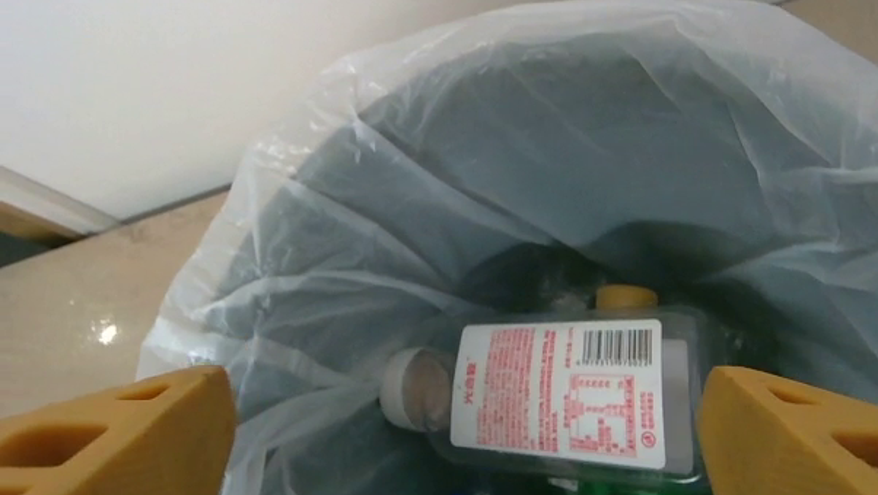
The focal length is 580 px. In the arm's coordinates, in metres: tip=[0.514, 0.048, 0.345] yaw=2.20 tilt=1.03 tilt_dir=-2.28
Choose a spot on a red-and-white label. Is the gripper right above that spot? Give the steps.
Red-and-white label: at (569, 390)
Spot straight below the gripper: (606, 461)
Error right in the image ≈ -0.012 m
Error up in the image ≈ 0.026 m
Image right, in the arm's axes = (cos(yaw), sin(yaw)) = (cos(2.20), sin(2.20)) = (-0.589, 0.808)
Image up, in the arm's axes = (-sin(yaw), cos(yaw)) = (-0.808, -0.589)
Move = error right × image right + error up × image up = -0.012 × (-0.589, 0.808) + 0.026 × (-0.808, -0.589) = (-0.014, -0.025) m
Goal = tip + move = (0.514, 0.048) + (-0.014, -0.025) = (0.500, 0.023) m
Distance to move = √((-0.014)² + (-0.025)²) = 0.029 m
Lined up (within 0.02 m)? 0.029 ≥ 0.02, so no
